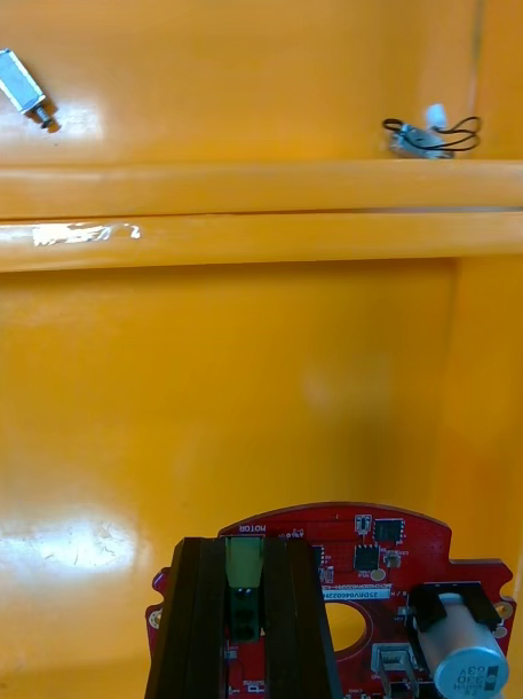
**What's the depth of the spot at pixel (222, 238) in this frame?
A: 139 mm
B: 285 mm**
A

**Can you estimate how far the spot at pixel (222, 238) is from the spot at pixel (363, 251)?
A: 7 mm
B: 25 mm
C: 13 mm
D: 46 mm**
D

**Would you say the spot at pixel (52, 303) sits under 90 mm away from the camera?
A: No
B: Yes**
A

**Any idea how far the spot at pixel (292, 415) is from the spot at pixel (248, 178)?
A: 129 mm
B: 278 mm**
A

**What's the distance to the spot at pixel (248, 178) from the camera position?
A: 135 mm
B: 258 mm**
A

